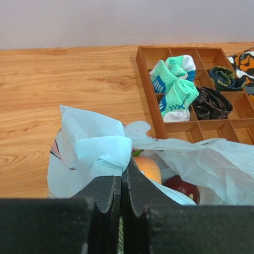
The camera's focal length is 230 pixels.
### What's the distance to the bag near (98,150) from the camera position? Round it. Write numbers in words.
Thirteen centimetres

### If I'm looking through this camera, how far away is the point at (18,111)? Round it. Write numbers in words.
Fifty-two centimetres

### At what distance from the camera does the point at (38,111) appear? Round it. Write numbers in words.
Fifty-three centimetres

### What depth does the camera see the point at (114,193) at? Round it. Write numbers in words.
Nine centimetres

### Find the depth of the point at (50,46). Round it. Write numbers in words.
Sixty-four centimetres

### distance the point at (245,131) and the bag near (98,150)
Round it. Write numbers in words.
Fifty-six centimetres

### Work out how far the point at (83,13) is from the camera's viewpoint. Round it. Write numbers in words.
Fifty-nine centimetres

### Tell me the distance from the viewpoint to the point at (245,131). Round it. Write numbers in words.
Fifty-nine centimetres

